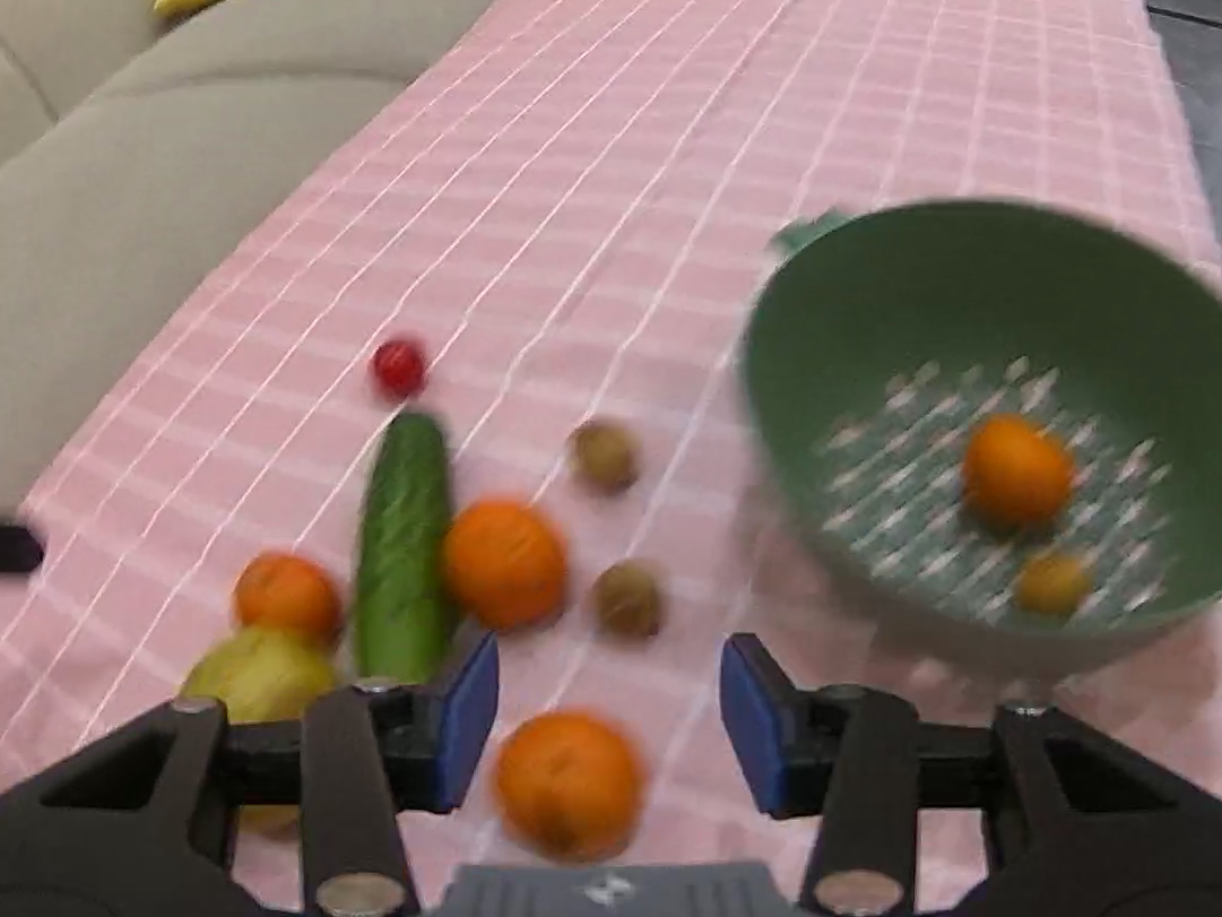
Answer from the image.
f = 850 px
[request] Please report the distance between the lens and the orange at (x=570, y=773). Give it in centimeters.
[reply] 24.0 centimeters
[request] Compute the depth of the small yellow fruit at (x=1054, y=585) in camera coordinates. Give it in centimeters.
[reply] 26.8 centimeters
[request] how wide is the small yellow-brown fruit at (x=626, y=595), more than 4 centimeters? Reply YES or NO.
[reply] NO
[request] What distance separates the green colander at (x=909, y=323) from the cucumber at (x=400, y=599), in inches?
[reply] 9.3 inches
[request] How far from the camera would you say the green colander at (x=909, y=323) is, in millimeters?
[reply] 347 millimeters
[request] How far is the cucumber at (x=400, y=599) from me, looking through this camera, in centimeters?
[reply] 29.3 centimeters
